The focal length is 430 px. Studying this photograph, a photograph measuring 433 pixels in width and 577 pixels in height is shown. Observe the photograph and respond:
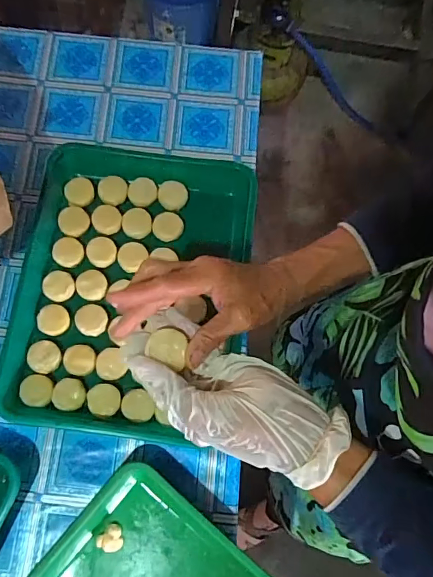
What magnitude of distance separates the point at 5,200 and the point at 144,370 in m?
0.241

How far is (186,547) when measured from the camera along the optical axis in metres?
0.459

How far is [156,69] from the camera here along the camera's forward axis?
2.174 ft

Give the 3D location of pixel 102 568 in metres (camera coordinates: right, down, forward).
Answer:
(-0.127, 0.315, 0.444)

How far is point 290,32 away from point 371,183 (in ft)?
1.764

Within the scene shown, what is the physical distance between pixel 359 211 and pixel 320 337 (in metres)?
1.058

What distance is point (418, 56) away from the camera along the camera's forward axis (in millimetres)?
1567

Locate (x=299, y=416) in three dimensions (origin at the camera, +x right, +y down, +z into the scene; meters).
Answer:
(0.061, 0.097, 0.319)

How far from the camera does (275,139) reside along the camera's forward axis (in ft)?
4.887

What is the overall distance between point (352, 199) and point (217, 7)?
0.742 m

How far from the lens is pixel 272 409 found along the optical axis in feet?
1.054

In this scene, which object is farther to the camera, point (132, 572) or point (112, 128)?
point (112, 128)

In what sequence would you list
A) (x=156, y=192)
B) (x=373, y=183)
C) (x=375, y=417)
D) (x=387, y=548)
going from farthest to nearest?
(x=373, y=183) > (x=156, y=192) > (x=375, y=417) > (x=387, y=548)

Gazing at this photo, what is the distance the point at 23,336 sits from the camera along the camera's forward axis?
1.659 feet

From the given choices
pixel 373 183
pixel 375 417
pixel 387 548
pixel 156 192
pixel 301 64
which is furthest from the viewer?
pixel 373 183

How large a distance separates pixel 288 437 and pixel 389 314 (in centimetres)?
18.2

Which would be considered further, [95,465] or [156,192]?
[156,192]

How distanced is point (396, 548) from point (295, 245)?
3.794ft

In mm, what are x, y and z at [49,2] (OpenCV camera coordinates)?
(-500, -842, 1306)

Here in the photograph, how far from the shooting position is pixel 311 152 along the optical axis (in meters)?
1.531

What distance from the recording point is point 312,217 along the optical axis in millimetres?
1484

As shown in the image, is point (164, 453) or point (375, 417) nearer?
point (375, 417)

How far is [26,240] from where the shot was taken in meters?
0.562
